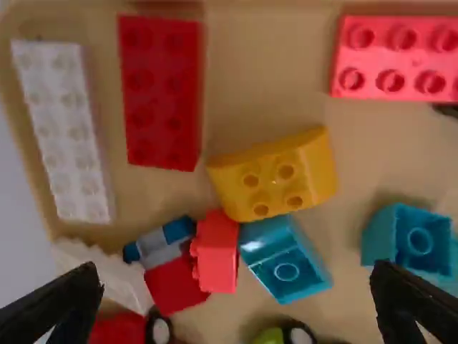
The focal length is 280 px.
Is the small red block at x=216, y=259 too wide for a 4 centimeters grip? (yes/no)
no
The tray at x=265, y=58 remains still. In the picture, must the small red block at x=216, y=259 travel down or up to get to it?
up
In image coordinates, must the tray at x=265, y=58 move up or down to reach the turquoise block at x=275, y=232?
down
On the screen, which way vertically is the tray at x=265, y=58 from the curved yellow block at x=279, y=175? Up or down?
up
